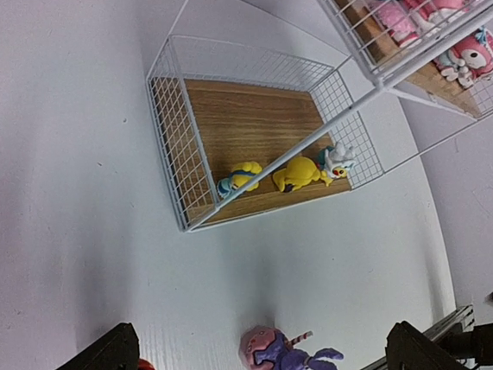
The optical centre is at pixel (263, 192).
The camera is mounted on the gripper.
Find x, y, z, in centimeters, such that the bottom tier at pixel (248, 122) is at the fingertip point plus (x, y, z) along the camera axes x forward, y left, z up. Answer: (29.6, 2.1, 14.8)
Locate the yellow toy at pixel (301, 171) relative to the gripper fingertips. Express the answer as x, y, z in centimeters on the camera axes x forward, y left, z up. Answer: (24.9, -4.5, 7.8)
